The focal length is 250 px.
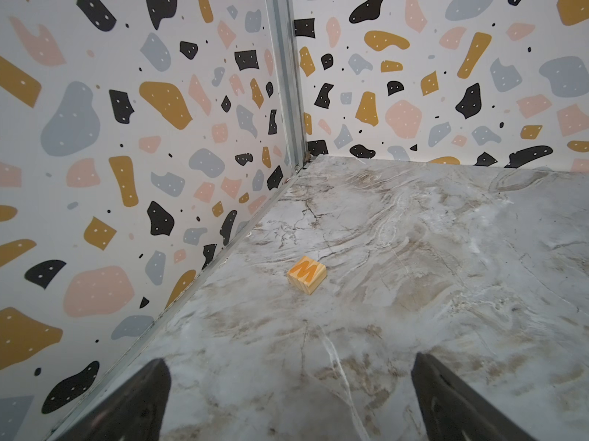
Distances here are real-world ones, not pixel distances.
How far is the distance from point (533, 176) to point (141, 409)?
18.78 inches

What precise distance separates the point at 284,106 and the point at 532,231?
409mm

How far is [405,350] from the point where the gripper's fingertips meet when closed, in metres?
0.144

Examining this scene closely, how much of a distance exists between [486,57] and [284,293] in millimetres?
400

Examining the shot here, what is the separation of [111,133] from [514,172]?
50.8 cm

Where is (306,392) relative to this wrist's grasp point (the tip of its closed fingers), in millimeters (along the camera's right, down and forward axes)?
(10, 66, 90)

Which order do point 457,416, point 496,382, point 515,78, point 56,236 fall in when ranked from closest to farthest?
point 457,416 < point 496,382 < point 56,236 < point 515,78

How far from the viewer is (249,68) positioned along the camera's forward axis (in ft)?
1.303

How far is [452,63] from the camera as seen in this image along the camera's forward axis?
36.8 centimetres

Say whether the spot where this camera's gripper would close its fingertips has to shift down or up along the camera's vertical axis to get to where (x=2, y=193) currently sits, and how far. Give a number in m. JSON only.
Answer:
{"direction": "up", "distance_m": 0.075}

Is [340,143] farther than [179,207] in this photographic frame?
Yes

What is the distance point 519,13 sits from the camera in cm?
31.8

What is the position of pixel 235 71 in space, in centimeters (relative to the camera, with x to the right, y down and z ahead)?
(-8.7, -20.3, 37.2)

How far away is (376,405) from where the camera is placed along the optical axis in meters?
0.170

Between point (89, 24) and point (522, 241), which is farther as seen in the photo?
point (522, 241)

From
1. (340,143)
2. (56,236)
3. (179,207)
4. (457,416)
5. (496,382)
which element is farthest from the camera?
(340,143)

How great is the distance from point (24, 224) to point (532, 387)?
39.8cm

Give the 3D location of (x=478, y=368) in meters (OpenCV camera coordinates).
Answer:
(0.133, 0.101, 0.178)

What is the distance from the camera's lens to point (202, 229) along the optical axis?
0.362 metres

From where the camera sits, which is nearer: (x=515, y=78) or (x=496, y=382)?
(x=496, y=382)

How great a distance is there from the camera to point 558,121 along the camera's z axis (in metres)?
0.352

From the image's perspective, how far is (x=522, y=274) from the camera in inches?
9.17

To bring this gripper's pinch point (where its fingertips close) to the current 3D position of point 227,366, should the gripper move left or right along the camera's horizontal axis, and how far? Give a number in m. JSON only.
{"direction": "left", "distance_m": 0.055}

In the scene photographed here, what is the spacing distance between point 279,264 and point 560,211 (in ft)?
1.077

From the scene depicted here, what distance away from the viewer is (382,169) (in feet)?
1.403

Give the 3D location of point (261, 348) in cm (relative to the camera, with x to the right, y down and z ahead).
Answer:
(-2.9, 10.6, 21.4)

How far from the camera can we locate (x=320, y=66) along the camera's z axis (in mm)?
447
